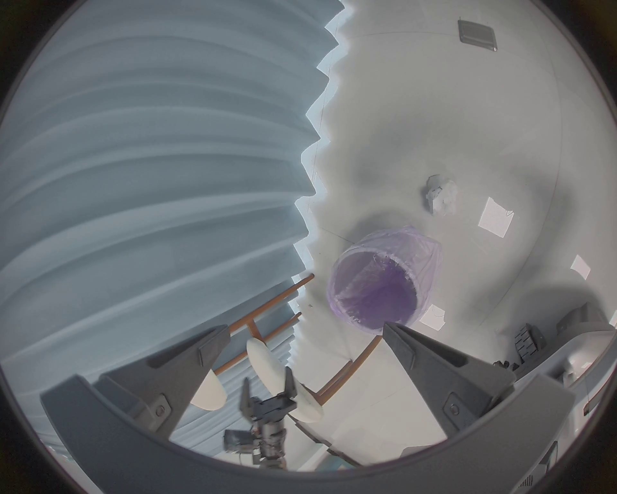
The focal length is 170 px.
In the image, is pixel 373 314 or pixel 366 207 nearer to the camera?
pixel 373 314

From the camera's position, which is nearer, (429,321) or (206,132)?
(206,132)

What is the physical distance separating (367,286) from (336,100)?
0.660 m

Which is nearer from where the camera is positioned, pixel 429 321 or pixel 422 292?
pixel 422 292

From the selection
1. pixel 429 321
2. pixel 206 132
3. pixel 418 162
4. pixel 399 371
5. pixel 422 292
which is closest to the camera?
pixel 422 292

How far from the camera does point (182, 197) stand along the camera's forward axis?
29.9cm

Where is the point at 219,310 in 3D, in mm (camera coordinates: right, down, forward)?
(-306, 217, 513)

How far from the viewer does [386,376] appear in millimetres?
665

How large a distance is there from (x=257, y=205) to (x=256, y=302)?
0.412 metres

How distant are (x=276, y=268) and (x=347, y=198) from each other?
41.4 centimetres

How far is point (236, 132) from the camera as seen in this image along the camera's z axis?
0.377 metres

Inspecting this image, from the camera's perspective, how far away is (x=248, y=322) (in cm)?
57.1

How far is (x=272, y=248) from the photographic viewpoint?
1.930ft

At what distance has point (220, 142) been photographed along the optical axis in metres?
0.384

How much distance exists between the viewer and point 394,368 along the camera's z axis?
62.4 centimetres

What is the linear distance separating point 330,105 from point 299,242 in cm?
62.3

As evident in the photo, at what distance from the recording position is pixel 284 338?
101.5 cm

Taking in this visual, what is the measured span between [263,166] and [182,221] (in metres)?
0.304

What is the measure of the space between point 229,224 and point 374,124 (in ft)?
1.892

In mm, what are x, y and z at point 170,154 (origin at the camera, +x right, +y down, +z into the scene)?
(-333, -225, 297)

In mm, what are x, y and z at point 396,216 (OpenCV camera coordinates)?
(286, -100, 496)

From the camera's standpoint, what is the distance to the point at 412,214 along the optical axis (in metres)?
0.459

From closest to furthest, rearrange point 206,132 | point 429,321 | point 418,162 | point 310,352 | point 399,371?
1. point 206,132
2. point 418,162
3. point 429,321
4. point 399,371
5. point 310,352
